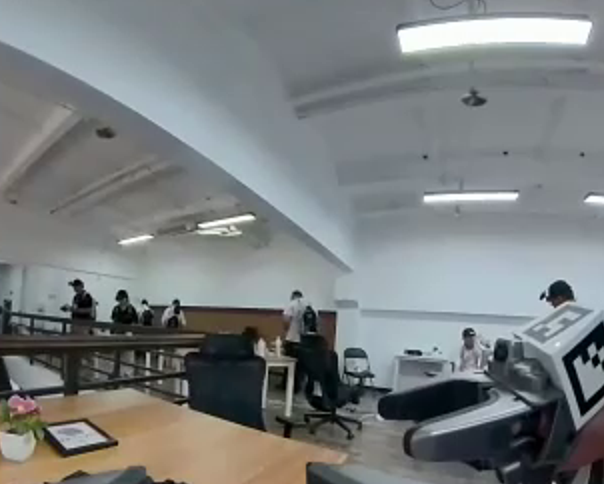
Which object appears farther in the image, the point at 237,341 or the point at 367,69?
the point at 367,69

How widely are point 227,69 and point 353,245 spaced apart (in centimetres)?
351.6

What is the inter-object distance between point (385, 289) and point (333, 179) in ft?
6.460

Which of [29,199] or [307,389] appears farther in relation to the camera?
[29,199]

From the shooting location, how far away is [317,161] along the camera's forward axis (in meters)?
3.948

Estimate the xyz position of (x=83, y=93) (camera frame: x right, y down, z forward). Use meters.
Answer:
(-0.972, -0.778, 1.195)

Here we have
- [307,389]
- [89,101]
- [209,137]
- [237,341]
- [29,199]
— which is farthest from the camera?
[29,199]

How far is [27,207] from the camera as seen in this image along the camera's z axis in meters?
4.565

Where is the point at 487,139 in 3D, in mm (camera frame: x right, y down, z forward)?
(2334, -1362, 3783)

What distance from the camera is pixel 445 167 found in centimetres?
447.1

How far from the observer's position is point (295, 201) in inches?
124.43

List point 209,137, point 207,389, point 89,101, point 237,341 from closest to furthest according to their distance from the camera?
point 89,101
point 207,389
point 237,341
point 209,137

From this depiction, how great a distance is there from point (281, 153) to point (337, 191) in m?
1.752

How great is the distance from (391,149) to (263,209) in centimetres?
230.2

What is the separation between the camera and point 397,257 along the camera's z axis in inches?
202.66

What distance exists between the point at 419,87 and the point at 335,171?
187.3 cm

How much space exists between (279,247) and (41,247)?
476.7 cm

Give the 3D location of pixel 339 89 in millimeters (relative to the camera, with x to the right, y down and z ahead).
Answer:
(415, -1580, 3185)

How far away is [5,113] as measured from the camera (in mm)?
2754

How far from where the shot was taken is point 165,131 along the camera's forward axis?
159.2 centimetres

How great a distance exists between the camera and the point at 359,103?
3.202 m

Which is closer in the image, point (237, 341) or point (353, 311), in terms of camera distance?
point (237, 341)

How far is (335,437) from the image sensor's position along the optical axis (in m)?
2.634
